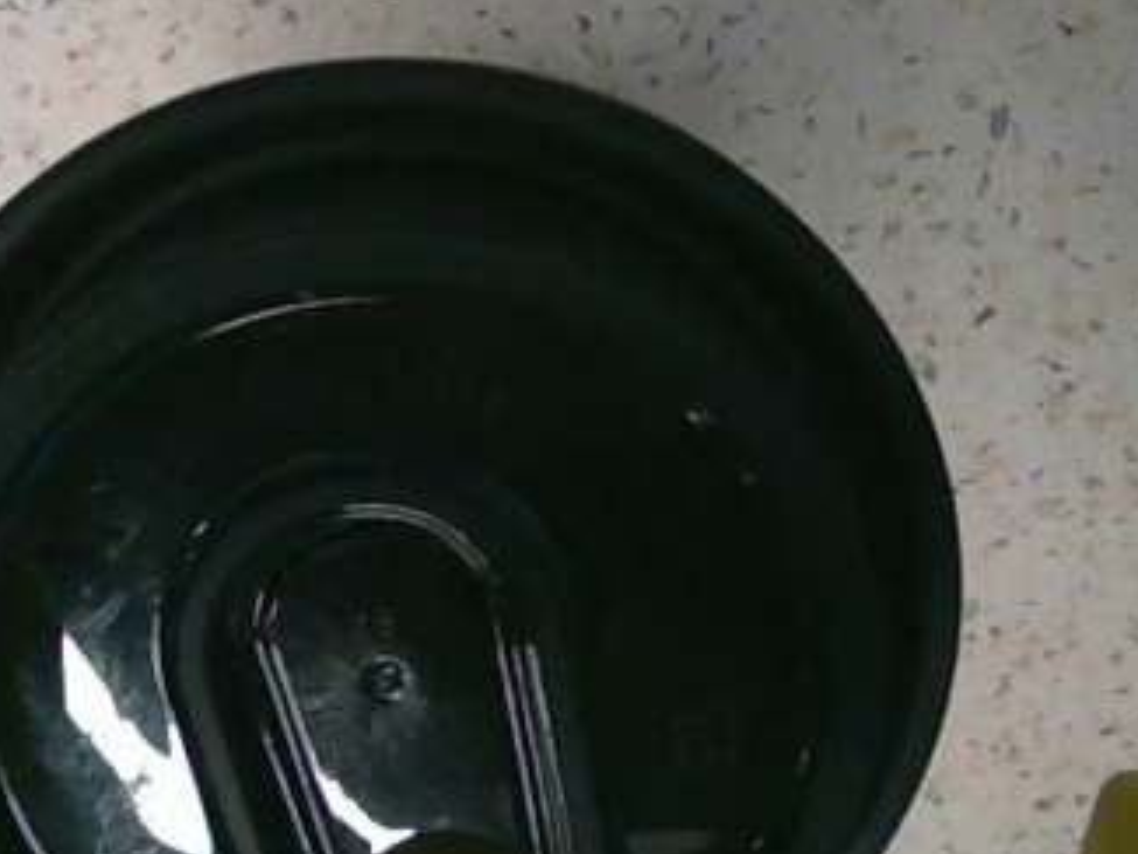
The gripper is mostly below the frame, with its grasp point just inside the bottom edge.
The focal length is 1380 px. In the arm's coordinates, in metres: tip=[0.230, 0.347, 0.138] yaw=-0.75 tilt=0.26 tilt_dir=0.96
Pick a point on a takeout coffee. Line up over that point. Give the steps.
Takeout coffee: at (404, 582)
Going straight down, the gripper lands at: (400, 777)
Gap right in the picture ≈ 0.001 m
Gap up in the picture ≈ 0.016 m
Picture right, in the arm's axes = (cos(yaw), sin(yaw)) = (cos(-0.75), sin(-0.75)) = (0.732, -0.682)
Picture up, in the arm's axes = (-sin(yaw), cos(yaw)) = (0.682, 0.732)
Move = gap right × picture right + gap up × picture up = 0.001 × (0.732, -0.682) + 0.016 × (0.682, 0.732) = (0.012, 0.011) m
Target = tip + move = (0.230, 0.347) + (0.012, 0.011) = (0.242, 0.358) m
Distance to move = √(0.012² + 0.011²) = 0.016 m
Lined up to begin with (within 0.02 m)? 0.016 < 0.02, so yes
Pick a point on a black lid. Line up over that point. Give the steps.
Black lid: at (131, 358)
Going straight down, the gripper lands at: (400, 777)
Gap right in the picture ≈ -0.018 m
Gap up in the picture ≈ 0.032 m
Picture right, in the arm's axes = (cos(yaw), sin(yaw)) = (cos(-0.75), sin(-0.75)) = (0.732, -0.682)
Picture up, in the arm's axes = (-sin(yaw), cos(yaw)) = (0.682, 0.732)
Move = gap right × picture right + gap up × picture up = -0.018 × (0.732, -0.682) + 0.032 × (0.682, 0.732) = (0.009, 0.036) m
Target = tip + move = (0.230, 0.347) + (0.009, 0.036) = (0.239, 0.383) m
Distance to move = √(0.009² + 0.036²) = 0.037 m
Lined up to begin with (within 0.02 m)? 0.037 ≥ 0.02, so no
